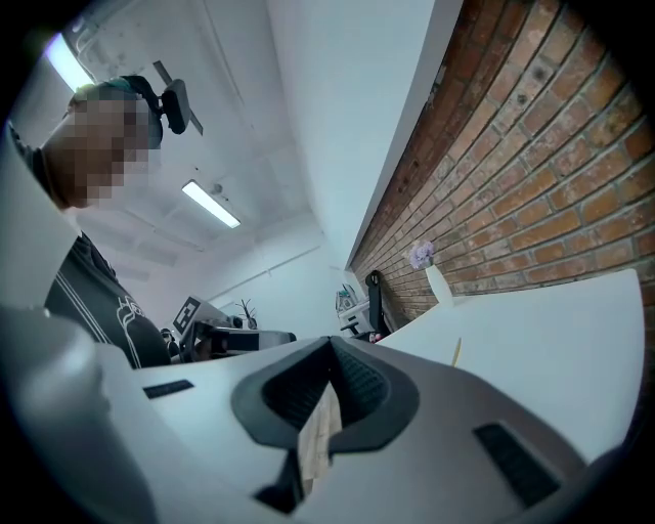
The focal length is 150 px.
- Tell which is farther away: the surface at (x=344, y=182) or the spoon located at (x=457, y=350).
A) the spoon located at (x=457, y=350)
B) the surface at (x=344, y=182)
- B) the surface at (x=344, y=182)
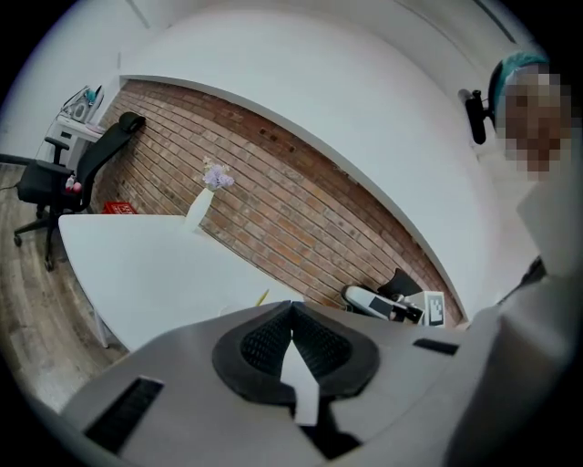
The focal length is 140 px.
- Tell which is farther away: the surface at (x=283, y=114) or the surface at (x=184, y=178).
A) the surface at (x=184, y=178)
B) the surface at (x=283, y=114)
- A) the surface at (x=184, y=178)
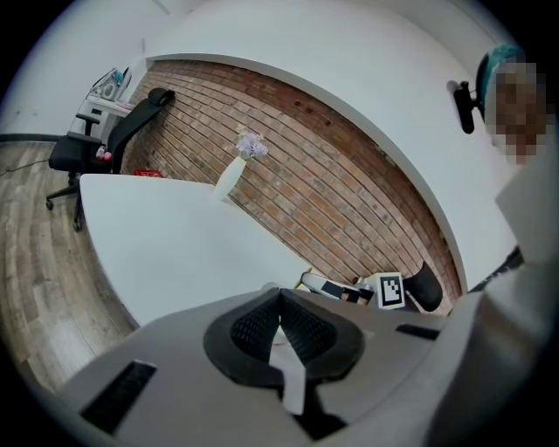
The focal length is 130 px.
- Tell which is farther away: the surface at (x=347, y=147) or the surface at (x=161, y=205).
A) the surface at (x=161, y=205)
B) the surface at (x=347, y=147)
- B) the surface at (x=347, y=147)
